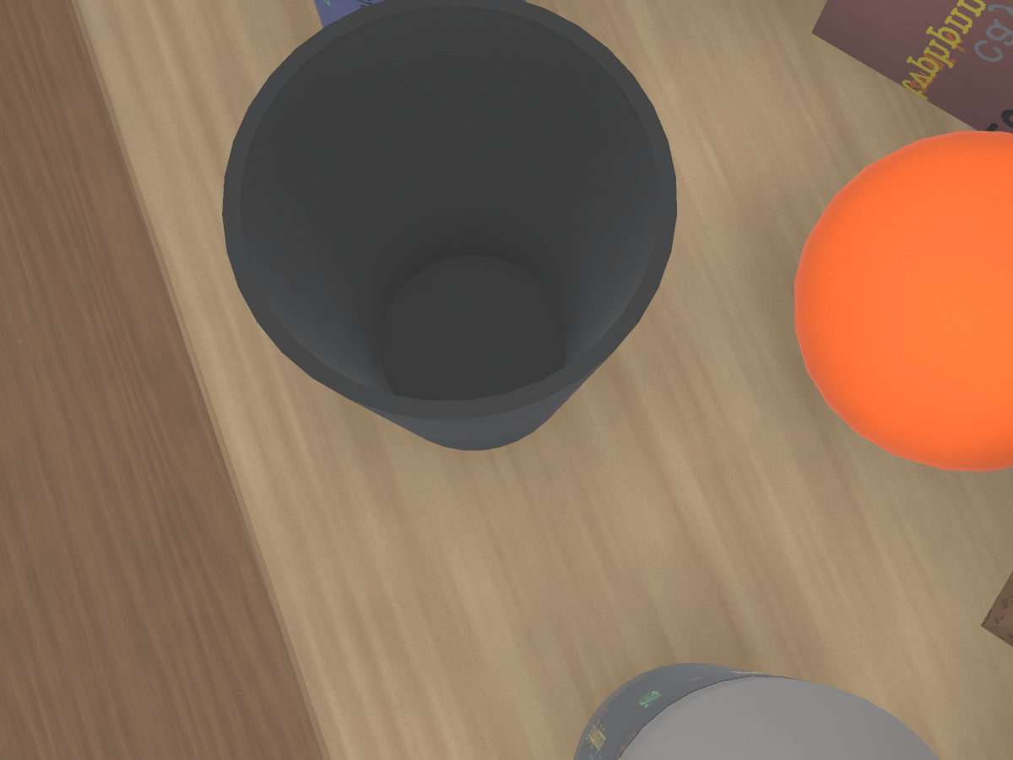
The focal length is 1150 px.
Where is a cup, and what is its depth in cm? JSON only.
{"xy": [451, 213], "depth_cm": 27.2}
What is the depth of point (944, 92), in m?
0.299
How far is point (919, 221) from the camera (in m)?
0.232
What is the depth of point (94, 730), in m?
1.087
